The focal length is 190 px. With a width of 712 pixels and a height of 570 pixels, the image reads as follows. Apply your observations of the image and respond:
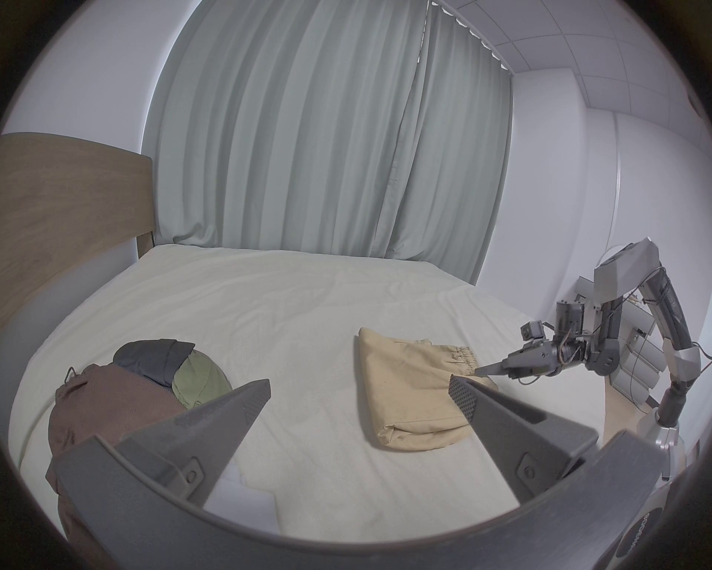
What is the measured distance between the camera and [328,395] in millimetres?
294

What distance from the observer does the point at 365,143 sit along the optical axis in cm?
103.0

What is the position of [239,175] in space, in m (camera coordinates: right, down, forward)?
(-0.613, -0.581, 0.833)

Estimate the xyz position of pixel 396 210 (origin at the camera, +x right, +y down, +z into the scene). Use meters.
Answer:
(0.278, -0.519, 1.258)

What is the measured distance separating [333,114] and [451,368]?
4.238ft

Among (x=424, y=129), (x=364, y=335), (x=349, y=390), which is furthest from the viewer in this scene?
(x=424, y=129)

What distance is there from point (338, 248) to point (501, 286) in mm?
1720

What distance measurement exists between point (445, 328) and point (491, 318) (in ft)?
1.081

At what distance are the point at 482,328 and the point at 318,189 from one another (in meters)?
1.070

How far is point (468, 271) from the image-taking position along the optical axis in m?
1.868

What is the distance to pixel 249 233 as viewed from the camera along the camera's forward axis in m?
0.989

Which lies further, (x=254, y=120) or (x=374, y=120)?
(x=374, y=120)

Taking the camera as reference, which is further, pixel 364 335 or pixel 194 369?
pixel 364 335

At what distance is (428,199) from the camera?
1.336 metres

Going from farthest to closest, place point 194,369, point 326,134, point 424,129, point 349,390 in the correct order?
1. point 424,129
2. point 326,134
3. point 349,390
4. point 194,369

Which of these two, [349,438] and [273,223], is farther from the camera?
[273,223]

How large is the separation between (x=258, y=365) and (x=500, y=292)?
220.3 centimetres

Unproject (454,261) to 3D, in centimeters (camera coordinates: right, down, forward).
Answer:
(96.2, -24.1, 174.7)

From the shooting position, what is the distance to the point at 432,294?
0.854 meters

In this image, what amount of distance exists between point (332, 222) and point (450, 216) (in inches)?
39.96

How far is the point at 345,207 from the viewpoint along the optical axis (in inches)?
45.97

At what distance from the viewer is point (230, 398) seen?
6.2cm

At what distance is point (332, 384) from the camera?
0.316 meters
